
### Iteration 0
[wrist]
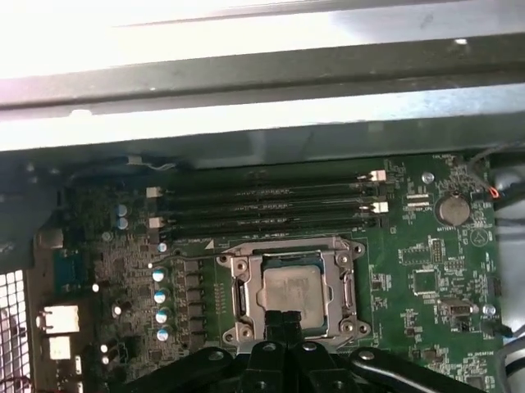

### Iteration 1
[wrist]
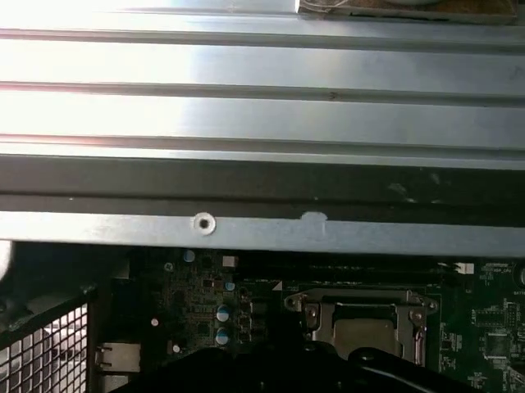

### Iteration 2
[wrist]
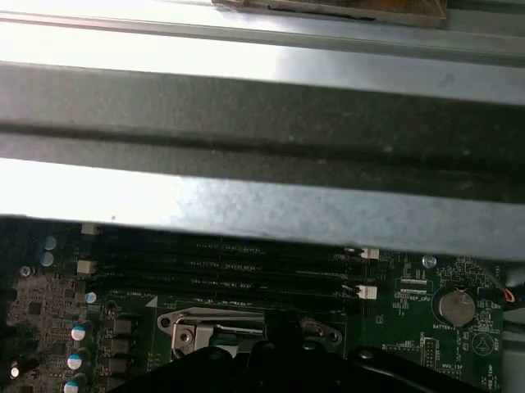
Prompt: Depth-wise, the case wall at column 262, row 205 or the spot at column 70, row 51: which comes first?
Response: The case wall at column 262, row 205, I think.

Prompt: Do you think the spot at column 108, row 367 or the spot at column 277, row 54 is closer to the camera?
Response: The spot at column 108, row 367 is the nearer one.

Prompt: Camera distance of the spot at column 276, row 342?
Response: Approximately 11.6 centimeters.

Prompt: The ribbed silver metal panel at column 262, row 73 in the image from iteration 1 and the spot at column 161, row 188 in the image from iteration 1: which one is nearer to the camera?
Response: The spot at column 161, row 188 in the image from iteration 1 is nearer.

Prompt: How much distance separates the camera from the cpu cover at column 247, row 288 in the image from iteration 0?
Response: I'd say 22.1 centimeters.

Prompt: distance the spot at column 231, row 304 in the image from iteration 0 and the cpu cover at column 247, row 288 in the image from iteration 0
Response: Straight line: 1.9 centimeters.

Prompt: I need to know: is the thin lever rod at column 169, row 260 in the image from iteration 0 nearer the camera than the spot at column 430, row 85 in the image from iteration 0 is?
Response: no

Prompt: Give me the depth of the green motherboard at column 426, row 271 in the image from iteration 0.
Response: Around 22.5 centimeters.

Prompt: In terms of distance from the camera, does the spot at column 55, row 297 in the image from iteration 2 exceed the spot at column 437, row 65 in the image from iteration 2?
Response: no

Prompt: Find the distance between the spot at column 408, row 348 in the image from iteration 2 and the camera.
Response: Estimated at 18.1 centimeters.

